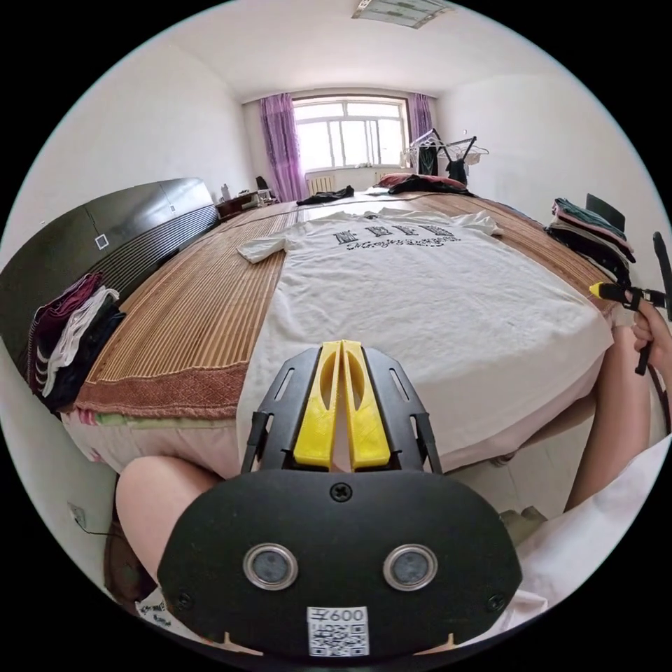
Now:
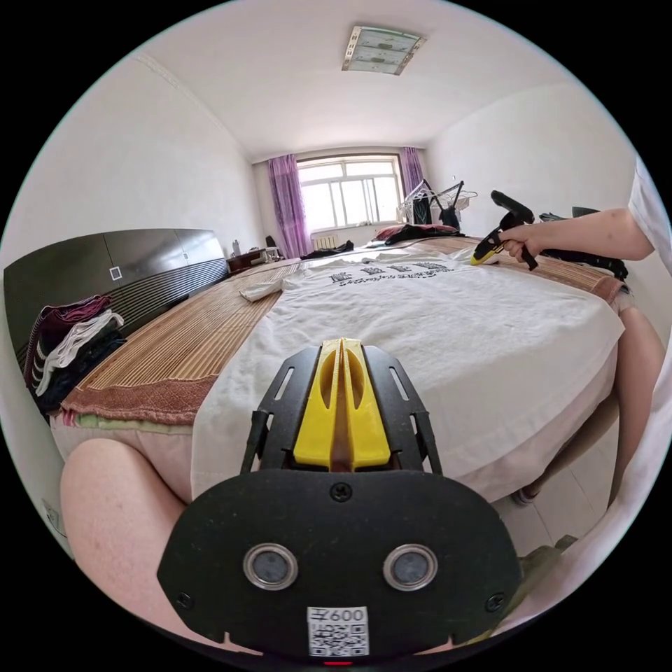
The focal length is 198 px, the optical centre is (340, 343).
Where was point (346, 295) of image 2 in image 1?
[357, 263]
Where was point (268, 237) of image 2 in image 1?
[259, 177]
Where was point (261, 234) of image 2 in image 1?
[251, 175]
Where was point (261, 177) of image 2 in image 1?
[251, 116]
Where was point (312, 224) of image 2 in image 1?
[307, 163]
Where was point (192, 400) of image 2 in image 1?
[228, 393]
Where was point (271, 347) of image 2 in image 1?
[293, 330]
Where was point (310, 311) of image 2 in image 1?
[322, 282]
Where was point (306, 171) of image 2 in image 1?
[302, 109]
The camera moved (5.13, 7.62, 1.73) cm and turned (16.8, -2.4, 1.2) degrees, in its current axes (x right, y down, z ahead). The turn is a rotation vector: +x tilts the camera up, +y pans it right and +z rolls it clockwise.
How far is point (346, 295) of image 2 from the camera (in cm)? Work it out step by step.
Match in image 1: (357, 263)
Lens distortion: small
Corrected for the turn = (357, 263) rotated by (-16.8, 2.4, -1.2) degrees = (363, 324)
Disparity in y = 324 - 295 = 29 px
Pixels from centre = 324 - 343 = -19 px
Depth = (focal length * move down - pixels from centre * move ahead) / disparity = (198 * 7.62 - (-19) * 1.73) / 29 = (1508.76 - (-32.87)) / 29 = 1541.63 / 29 = 53.2 cm
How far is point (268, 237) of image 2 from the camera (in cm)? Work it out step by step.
Match in image 1: (259, 177)
Lens distortion: too large to triangulate
Depth: about 520.3 cm
